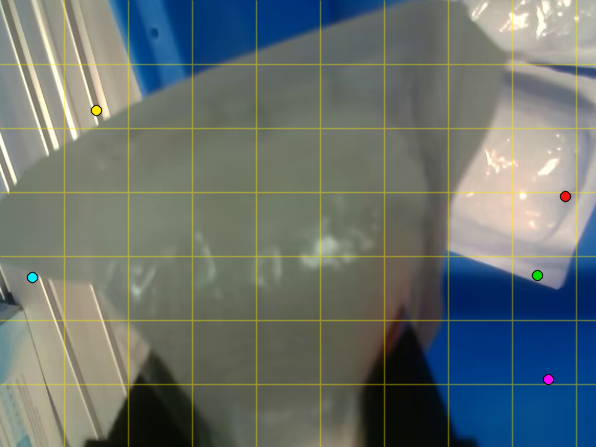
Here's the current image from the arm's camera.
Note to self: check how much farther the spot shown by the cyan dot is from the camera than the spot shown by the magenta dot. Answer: Approximately 17 centimetres.
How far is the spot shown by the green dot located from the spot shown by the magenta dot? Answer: Approximately 4 centimetres.
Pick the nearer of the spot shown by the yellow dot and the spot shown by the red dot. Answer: The spot shown by the red dot.
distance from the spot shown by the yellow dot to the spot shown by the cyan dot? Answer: Approximately 14 centimetres.
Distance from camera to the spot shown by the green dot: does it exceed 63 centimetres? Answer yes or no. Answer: No.
